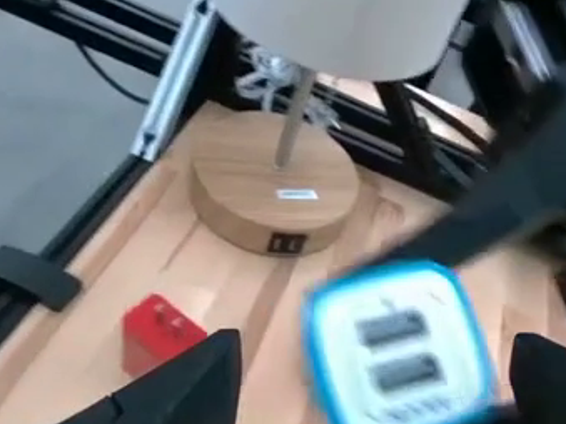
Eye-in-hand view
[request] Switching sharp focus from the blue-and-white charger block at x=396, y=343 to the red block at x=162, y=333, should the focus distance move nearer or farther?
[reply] farther
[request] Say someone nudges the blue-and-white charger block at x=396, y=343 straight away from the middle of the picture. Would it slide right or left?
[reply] right
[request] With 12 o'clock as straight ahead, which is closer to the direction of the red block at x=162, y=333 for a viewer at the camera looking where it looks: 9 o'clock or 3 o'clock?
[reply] 9 o'clock
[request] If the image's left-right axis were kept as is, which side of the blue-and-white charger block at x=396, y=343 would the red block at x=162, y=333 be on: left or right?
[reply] left
